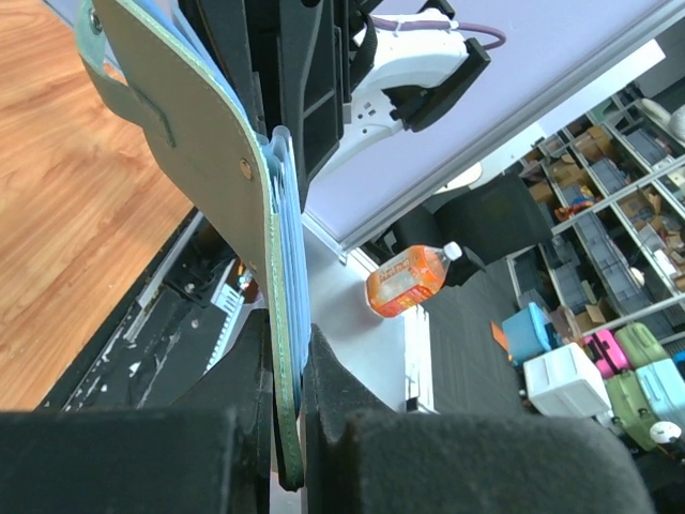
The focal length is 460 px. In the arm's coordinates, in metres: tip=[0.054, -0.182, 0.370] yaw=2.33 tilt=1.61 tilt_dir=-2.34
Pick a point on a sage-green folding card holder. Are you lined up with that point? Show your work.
Sage-green folding card holder: at (172, 99)
Where the gripper would land if lowered straight down: below the image
Offset right in the image ≈ -0.066 m
Offset up in the image ≈ 0.021 m
Image right, in the arm's axes = (cos(yaw), sin(yaw)) = (cos(2.33), sin(2.33)) = (-0.688, 0.725)
Image up, in the arm's axes = (-sin(yaw), cos(yaw)) = (-0.725, -0.688)
Move = offset right × image right + offset up × image up = -0.066 × (-0.688, 0.725) + 0.021 × (-0.725, -0.688) = (0.030, -0.062) m
Target = tip + move = (0.054, -0.182) + (0.030, -0.062) = (0.084, -0.244) m
Distance to move = √(0.030² + (-0.062)²) = 0.069 m
Lined up (within 0.02 m)? 0.069 ≥ 0.02, so no
